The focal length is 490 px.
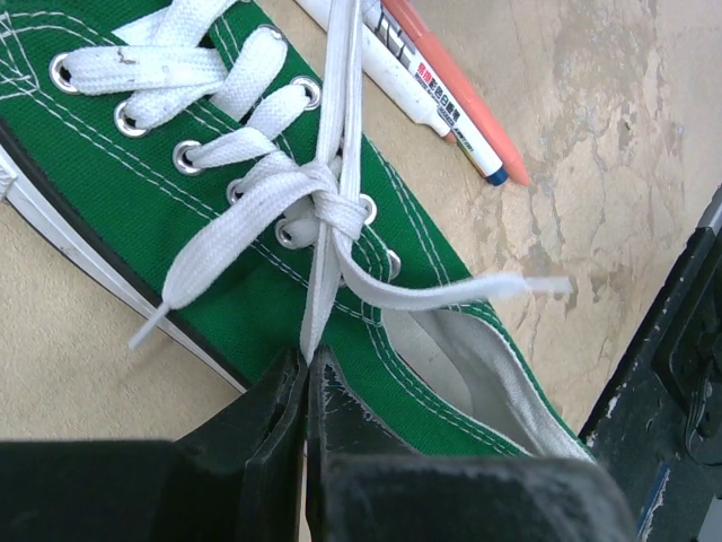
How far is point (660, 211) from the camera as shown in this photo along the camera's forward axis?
33.3 cm

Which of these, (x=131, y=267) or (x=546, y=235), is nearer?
(x=131, y=267)

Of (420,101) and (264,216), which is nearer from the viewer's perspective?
(264,216)

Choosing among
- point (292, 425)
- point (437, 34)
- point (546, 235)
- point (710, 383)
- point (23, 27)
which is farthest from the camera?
point (710, 383)

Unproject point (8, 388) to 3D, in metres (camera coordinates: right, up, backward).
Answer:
(-0.099, -0.033, -0.130)

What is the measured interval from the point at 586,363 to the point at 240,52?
241 mm

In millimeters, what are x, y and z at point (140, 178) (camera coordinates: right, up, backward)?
(-58, 24, -125)

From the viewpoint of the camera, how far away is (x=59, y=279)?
139 millimetres

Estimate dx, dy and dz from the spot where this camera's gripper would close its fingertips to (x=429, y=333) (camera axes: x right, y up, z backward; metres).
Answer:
(0.037, 0.007, -0.007)

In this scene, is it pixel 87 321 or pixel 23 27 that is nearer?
pixel 23 27

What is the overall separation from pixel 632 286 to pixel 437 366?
0.678 feet

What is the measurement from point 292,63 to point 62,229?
7.5 centimetres

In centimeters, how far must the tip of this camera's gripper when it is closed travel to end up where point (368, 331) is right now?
2.0

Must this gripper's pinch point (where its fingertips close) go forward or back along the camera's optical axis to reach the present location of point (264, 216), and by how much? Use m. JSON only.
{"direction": "back", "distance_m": 0.032}

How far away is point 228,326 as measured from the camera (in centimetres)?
13.6

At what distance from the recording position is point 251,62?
12.2cm

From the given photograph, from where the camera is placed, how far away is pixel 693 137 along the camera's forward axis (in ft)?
1.207

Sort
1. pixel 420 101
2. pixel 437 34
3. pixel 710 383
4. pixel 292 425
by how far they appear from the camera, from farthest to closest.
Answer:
pixel 710 383, pixel 437 34, pixel 420 101, pixel 292 425

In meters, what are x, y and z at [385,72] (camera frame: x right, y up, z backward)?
(0.010, 0.083, -0.204)

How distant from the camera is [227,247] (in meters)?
0.116

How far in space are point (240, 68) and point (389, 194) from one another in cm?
5.1

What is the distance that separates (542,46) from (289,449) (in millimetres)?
277

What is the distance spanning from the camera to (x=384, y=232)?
5.24 inches

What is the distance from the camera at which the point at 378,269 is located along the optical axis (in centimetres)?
13.3

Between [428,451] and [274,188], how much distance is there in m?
0.094

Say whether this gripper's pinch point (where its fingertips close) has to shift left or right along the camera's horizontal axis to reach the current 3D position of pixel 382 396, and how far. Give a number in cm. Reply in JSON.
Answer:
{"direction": "right", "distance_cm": 2.3}

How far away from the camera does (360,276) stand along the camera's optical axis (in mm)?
123
